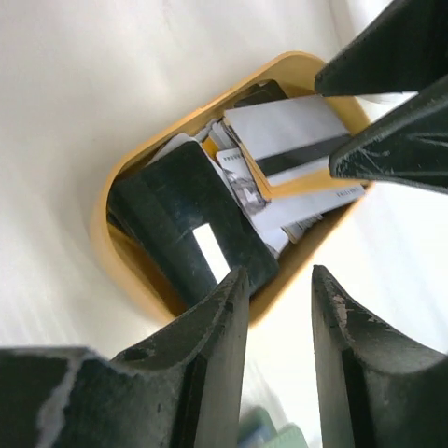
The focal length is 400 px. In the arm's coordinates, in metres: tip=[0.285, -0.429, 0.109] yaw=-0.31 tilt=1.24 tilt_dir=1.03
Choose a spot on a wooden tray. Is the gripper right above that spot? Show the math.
Wooden tray: at (293, 69)
Where the gripper would land: (184, 299)
Gap right in the image: about 0.050 m
Gap up in the image: about 0.149 m
Image right, in the arm's axes = (cos(yaw), sin(yaw)) = (cos(-0.31), sin(-0.31)) = (0.952, -0.305)
Image up, in the arm's axes = (-sin(yaw), cos(yaw)) = (0.305, 0.952)
Move = gap right * image right + gap up * image up = 0.050 * (0.952, -0.305) + 0.149 * (0.305, 0.952) = (0.093, 0.127) m
New position = tip + move = (0.285, -0.429) + (0.093, 0.127) = (0.378, -0.302) m
Length of the move = sqrt(0.093^2 + 0.127^2) = 0.157 m
Lined up (within 0.02 m)? 0.157 >= 0.02, so no
